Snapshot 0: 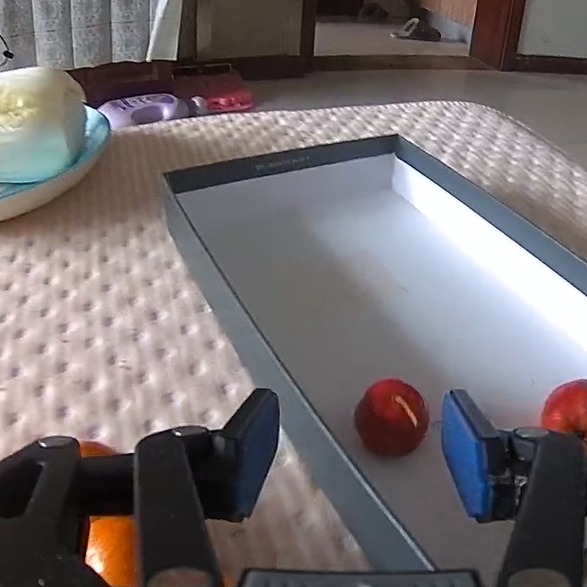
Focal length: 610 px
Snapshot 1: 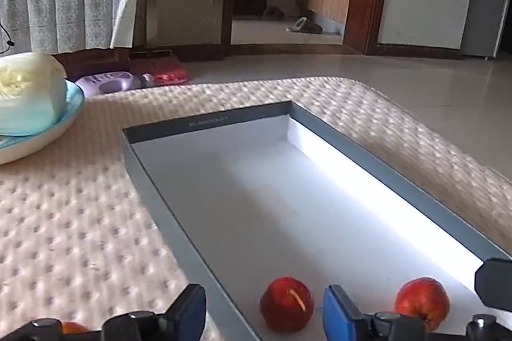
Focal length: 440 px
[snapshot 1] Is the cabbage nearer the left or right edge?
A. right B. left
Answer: B. left
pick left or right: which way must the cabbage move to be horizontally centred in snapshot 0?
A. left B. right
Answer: B. right
